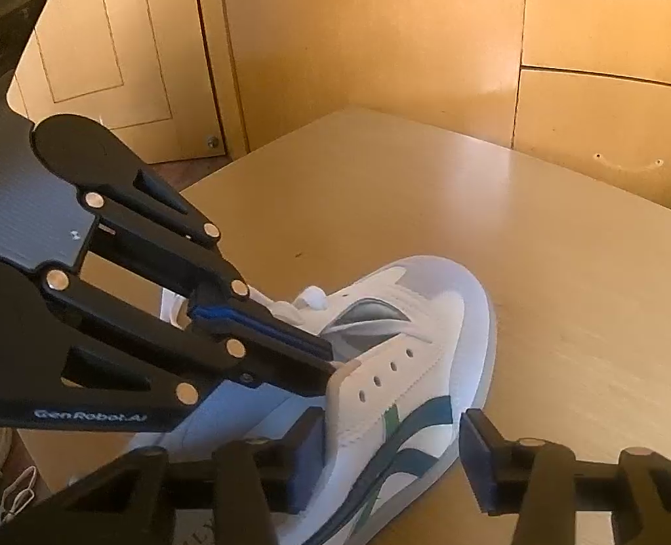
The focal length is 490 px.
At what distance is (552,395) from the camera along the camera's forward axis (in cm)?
27.2

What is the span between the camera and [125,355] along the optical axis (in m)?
0.112

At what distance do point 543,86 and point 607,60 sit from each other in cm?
9.5

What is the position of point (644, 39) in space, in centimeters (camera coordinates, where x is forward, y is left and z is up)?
(48.1, -37.4, 31.4)

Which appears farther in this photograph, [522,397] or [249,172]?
[249,172]

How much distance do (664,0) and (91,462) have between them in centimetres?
74.5

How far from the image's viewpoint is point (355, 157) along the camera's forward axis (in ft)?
1.714

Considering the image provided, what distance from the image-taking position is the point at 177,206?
0.516 feet

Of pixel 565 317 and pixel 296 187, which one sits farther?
pixel 296 187

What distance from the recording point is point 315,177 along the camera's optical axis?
49.8 centimetres

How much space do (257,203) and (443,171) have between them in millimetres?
188

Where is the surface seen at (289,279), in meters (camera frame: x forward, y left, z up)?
(0.378, 0.035, -0.005)

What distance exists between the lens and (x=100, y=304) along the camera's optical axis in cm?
11.3

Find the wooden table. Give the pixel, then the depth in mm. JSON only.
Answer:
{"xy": [621, 310], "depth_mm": 318}

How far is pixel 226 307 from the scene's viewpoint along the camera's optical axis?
146 mm

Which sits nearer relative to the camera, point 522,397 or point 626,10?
point 522,397

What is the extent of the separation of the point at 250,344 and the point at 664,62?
0.647m

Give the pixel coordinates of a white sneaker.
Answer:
[431, 310]

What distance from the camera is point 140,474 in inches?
3.24
